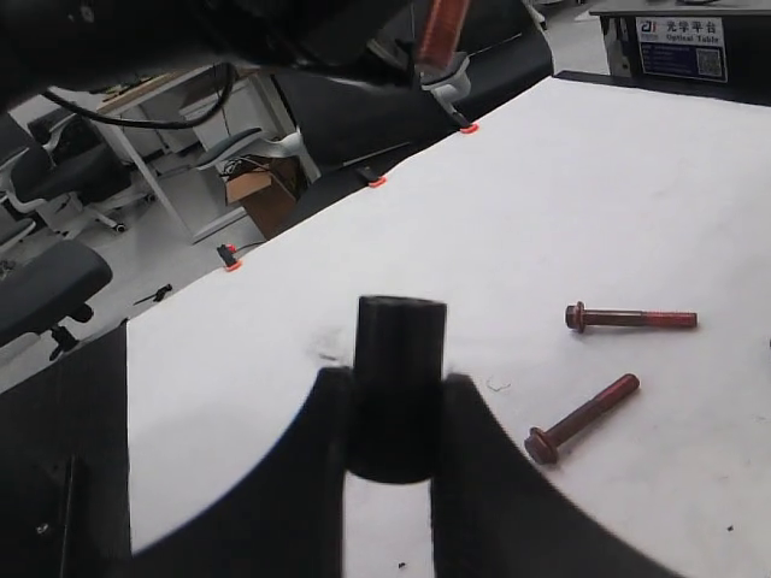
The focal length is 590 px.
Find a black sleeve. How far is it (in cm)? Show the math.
Position in the image: (400, 343)
Edge pixels: (388, 483), (406, 297)
Span in pixels = √((406 - 388)² + (483 - 297)²) = 187 px
Physical span ≈ 3.4 cm
Depth = focal length · physical span / span in pixels = 590 · 3.4 / 187 = 10.7 cm
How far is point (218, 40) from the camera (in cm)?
17.3
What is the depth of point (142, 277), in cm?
266.0
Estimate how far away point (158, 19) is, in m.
0.178
